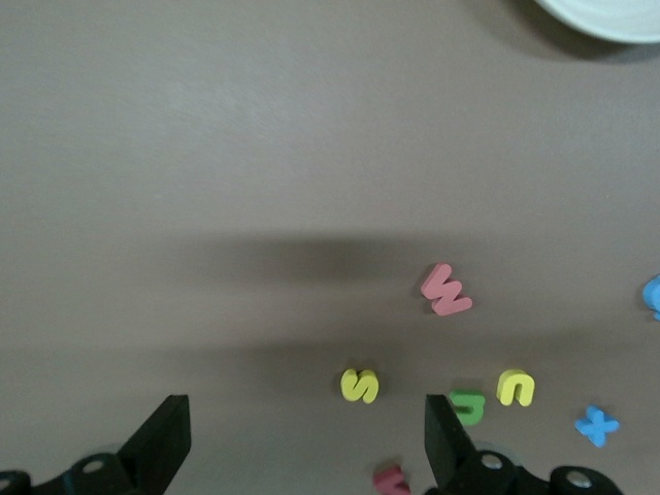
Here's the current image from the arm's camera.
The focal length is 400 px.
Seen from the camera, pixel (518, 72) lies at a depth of 248mm.
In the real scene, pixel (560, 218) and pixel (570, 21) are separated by 118mm, point to point.
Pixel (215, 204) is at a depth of 244mm.
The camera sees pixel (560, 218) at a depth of 268mm.
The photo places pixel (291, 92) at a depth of 236mm.
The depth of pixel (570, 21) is 221mm.
